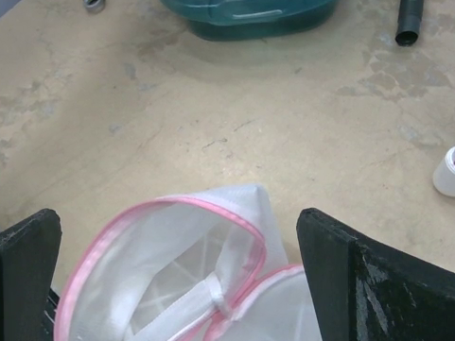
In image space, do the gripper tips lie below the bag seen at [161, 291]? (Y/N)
N.
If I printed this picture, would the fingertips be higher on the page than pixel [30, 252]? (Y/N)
Y.
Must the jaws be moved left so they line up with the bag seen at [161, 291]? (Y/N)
Y
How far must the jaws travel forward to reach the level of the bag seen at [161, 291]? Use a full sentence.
Along the tool axis, the bag seen at [161, 291] sits beyond the tool tip by 7.5 centimeters.
